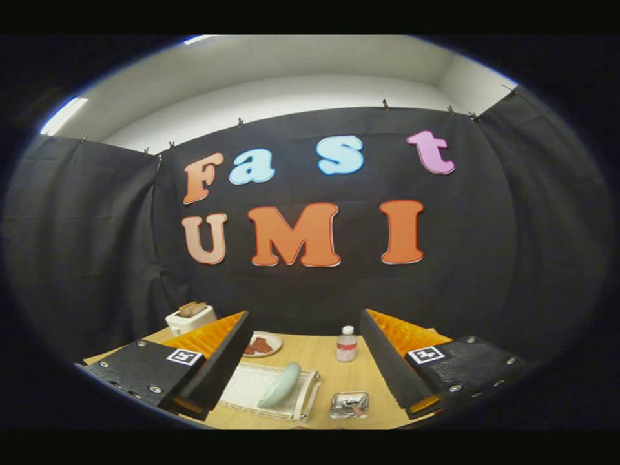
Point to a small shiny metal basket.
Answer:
(349,404)

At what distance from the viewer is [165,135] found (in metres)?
1.099

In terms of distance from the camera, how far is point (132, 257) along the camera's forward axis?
33.36 inches

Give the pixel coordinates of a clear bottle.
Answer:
[346,344]

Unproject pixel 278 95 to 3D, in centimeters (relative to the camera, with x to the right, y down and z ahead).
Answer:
(-16.9, -91.1, 96.5)

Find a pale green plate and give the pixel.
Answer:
(280, 385)

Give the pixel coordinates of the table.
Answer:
[321, 368]

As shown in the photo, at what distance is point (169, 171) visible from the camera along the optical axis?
3.149ft

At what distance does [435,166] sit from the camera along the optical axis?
0.696 m

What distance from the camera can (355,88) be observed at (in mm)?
887

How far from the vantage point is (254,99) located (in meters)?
0.989

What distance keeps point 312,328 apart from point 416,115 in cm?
114.8

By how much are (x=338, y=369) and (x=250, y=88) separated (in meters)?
1.688

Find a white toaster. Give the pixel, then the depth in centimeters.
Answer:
(192, 323), 63.2 centimeters

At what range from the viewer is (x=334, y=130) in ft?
2.531

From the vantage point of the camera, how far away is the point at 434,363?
6.0 centimetres

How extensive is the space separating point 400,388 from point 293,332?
0.869 metres

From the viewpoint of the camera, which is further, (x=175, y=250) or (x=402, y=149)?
(x=175, y=250)

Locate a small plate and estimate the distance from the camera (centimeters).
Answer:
(261, 345), 71.4 centimeters

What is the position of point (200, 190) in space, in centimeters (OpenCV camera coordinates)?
(-52.5, -23.7, 90.9)

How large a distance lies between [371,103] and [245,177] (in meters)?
0.780

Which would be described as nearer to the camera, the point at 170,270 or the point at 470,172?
the point at 470,172
